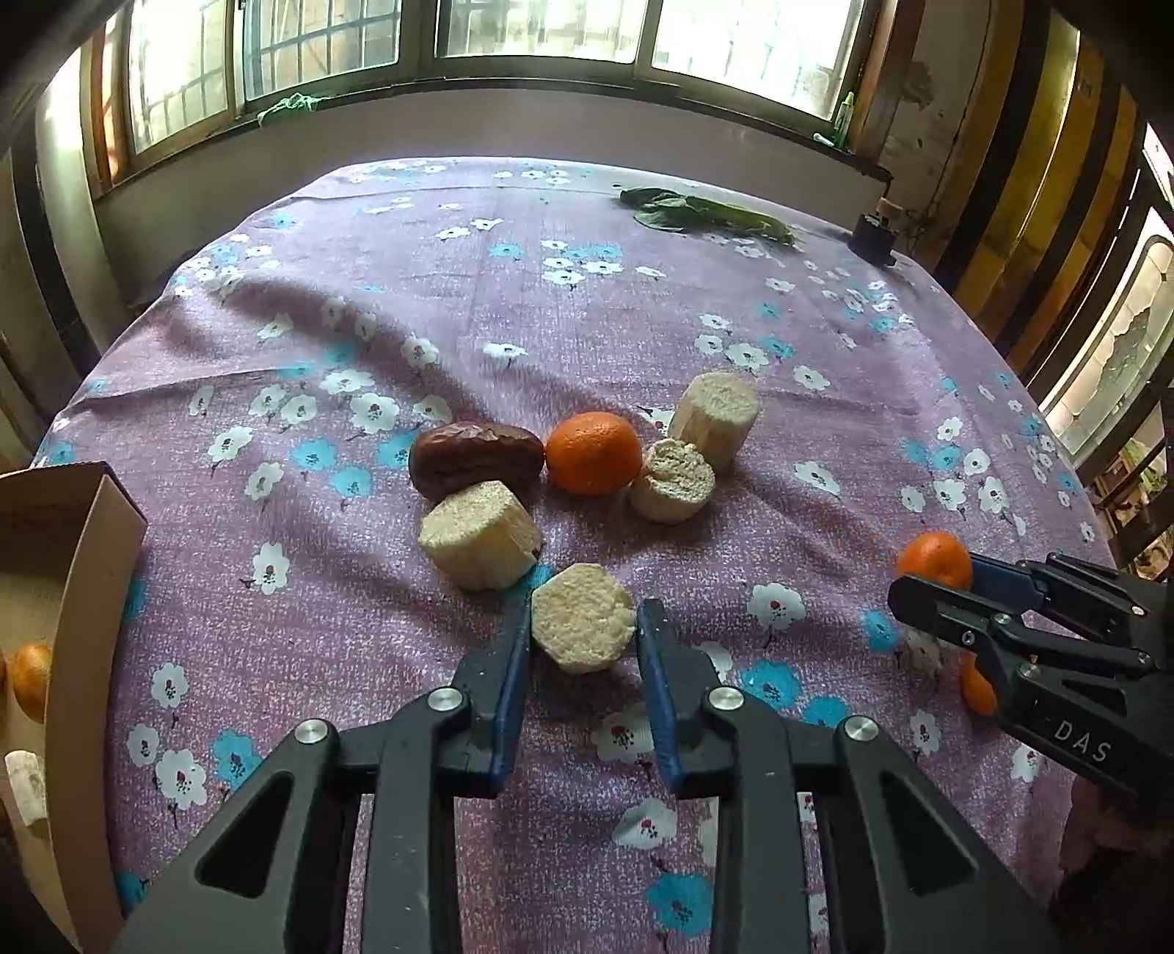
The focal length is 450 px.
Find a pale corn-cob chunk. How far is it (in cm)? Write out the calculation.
Pixel: (582, 617)
Endpoints: (546, 654), (619, 583)
Apparent span = √((619 − 546)² + (654 − 583)²) = 102 px
Real span ≈ 2.7 cm
Depth = focal length × real span ÷ apparent span = 450 × 2.7 ÷ 102 = 11.9 cm
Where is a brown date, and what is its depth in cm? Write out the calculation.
Pixel: (475, 459)
Endpoints: (409, 467), (544, 451)
Apparent span = √((544 − 409)² + (467 − 451)²) = 136 px
Real span ≈ 4.9 cm
Depth = focal length × real span ÷ apparent span = 450 × 4.9 ÷ 136 = 16.2 cm
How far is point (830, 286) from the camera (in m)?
0.355
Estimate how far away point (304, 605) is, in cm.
13.3
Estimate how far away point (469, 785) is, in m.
0.066
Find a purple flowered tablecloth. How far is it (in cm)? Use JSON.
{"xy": [514, 308], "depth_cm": 24.8}
